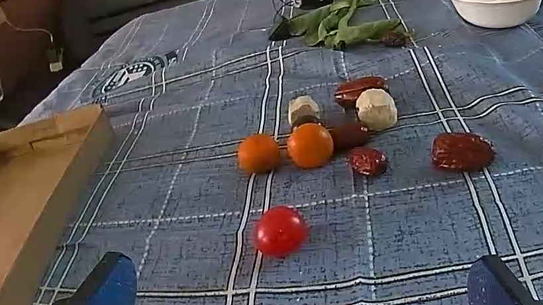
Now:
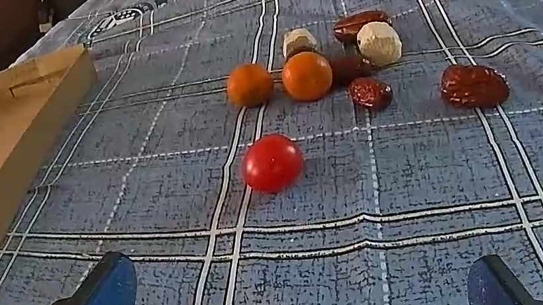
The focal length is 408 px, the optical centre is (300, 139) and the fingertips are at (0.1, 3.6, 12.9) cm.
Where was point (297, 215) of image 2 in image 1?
[302, 277]
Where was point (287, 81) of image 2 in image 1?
[292, 150]
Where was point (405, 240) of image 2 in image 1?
[395, 300]
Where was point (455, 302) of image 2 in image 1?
out of view
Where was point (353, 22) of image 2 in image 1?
[352, 89]
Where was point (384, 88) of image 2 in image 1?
[379, 157]
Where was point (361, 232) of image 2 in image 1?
[358, 294]
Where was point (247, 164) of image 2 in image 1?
[258, 231]
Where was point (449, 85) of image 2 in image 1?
[439, 153]
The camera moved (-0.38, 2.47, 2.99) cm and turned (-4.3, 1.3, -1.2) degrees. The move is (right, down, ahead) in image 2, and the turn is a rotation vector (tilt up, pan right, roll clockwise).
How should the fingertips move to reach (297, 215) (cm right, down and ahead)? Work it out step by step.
Same point in image 1: (302, 277)
Lens distortion: too large to triangulate
Depth by eye ≈ 20.1 cm
Right of the camera = (x - centre x) × depth / focal length = (297 - 300) × 20.1 / 408 = -0.1 cm
Down from the camera = (y - centre y) × depth / focal length = (215 - 139) × 20.1 / 408 = 3.7 cm
Offset = (right, down, depth) - fingertips = (-0.1, 3.7, 20.1) - (0.1, 3.6, 12.9) = (-0.2, 0.1, 7.2) cm
Between the fingers? no
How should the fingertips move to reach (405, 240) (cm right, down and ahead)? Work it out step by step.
Same point in image 1: (395, 300)
Lens distortion: too large to triangulate
Depth by eye ≈ 17.7 cm
Right of the camera ≈ 4.8 cm
Down from the camera ≈ 4.6 cm
Offset = (right, down, depth) - fingertips = (4.8, 4.6, 17.7) - (0.1, 3.6, 12.9) = (4.7, 1.0, 4.8) cm
Between the fingers? no
